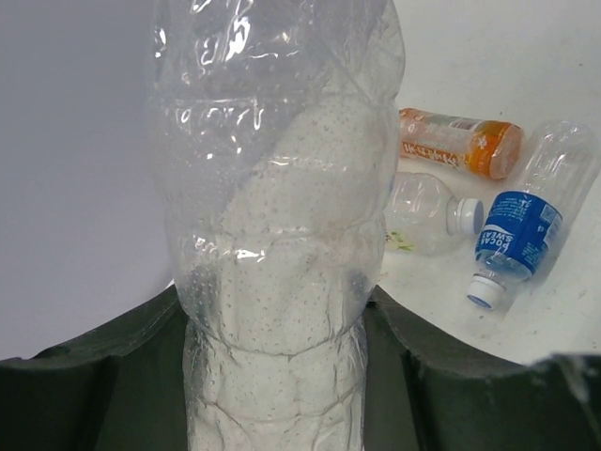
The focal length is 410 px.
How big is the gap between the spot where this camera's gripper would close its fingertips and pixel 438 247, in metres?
0.36

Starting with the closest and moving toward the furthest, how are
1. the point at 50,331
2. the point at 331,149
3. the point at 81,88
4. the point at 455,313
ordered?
the point at 331,149 → the point at 455,313 → the point at 81,88 → the point at 50,331

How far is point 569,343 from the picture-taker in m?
0.37

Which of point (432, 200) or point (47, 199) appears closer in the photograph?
point (432, 200)

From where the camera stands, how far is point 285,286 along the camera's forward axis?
0.09 meters

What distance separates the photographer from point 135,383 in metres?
0.08

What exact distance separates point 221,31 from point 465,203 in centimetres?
40.7

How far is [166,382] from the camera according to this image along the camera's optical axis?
95 millimetres

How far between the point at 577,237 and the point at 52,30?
0.65m

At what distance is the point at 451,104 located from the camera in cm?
59.2

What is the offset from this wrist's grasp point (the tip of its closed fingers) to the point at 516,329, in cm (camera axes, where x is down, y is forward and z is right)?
(8.4, 25.0, 22.0)

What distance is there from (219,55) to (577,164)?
0.49m

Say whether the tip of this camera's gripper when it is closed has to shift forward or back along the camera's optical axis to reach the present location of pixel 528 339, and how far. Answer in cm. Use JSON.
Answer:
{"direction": "forward", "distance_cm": 24.0}

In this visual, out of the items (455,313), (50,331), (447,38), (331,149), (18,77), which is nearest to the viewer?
(331,149)

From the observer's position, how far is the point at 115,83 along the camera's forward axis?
0.56 meters

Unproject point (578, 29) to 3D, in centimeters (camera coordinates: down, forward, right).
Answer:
(-26.1, 54.4, 37.2)

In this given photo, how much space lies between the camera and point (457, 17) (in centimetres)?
68.2

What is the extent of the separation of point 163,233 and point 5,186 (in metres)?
0.24

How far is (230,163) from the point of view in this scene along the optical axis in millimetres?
83

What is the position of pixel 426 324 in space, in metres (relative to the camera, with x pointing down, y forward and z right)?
(0.023, 0.093, 0.029)

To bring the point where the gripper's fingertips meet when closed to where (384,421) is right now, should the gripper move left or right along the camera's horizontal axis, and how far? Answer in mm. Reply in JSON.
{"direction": "right", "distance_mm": 25}

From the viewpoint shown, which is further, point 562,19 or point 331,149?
point 562,19

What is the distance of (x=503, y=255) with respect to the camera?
0.38 meters

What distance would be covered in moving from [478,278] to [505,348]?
73 mm

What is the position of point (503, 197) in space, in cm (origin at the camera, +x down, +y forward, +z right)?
(-2.8, 41.0, 20.5)

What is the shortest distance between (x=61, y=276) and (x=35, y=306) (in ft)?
0.18

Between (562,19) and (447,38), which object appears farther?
(447,38)
